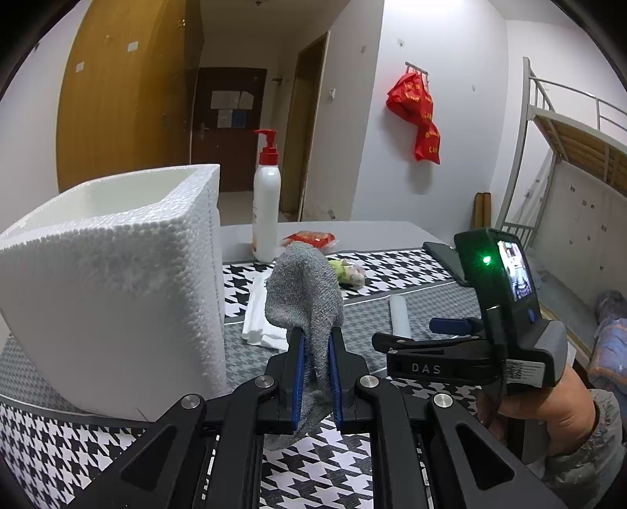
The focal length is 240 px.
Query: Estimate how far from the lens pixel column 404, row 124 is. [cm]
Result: 122.7 cm
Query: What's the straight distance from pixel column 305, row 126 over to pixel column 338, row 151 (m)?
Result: 1.240 m
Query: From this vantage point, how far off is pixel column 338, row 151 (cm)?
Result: 149.4 cm
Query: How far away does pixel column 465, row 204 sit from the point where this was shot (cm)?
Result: 182.0 cm
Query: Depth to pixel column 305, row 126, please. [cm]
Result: 237.6 cm
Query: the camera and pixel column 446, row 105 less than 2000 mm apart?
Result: yep
